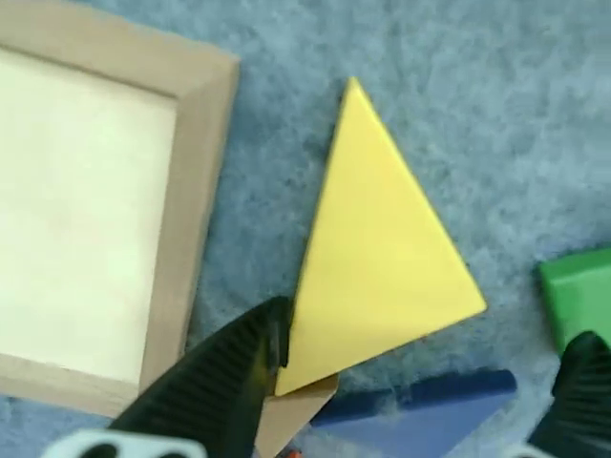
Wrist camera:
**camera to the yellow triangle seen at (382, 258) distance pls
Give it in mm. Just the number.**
101

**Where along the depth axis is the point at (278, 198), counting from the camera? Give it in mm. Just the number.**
108

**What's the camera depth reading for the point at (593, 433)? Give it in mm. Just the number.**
75

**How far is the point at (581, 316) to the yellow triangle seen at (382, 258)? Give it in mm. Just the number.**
56

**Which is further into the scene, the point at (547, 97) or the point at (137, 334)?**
point at (137, 334)

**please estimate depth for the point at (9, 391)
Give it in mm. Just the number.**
135

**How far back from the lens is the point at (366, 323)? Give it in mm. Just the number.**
108

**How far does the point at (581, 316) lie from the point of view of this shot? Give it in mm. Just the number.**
111

